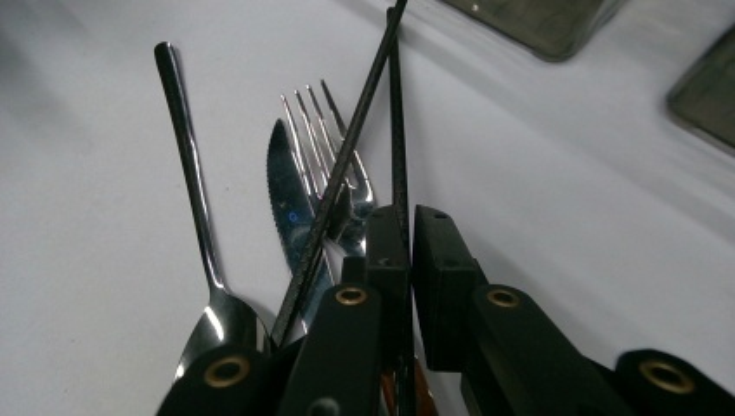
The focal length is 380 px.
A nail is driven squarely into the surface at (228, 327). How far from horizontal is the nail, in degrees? Around 75°.
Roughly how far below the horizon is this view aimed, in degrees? Around 66°.
